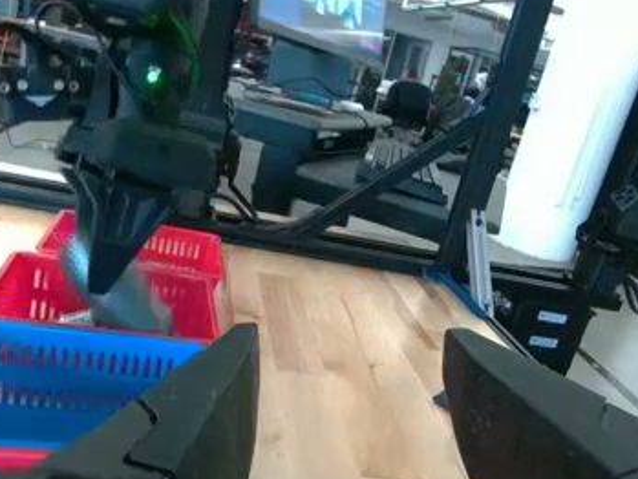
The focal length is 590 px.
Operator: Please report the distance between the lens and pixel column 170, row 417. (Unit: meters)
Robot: 0.069 m
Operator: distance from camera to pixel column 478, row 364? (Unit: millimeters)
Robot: 91 mm
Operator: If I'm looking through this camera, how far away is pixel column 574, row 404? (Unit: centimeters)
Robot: 7.5 cm
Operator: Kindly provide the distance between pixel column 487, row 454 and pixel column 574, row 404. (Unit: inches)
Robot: 0.7 in
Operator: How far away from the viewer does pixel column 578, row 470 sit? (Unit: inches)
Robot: 2.6 in
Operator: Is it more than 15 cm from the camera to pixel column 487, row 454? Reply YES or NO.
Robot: NO
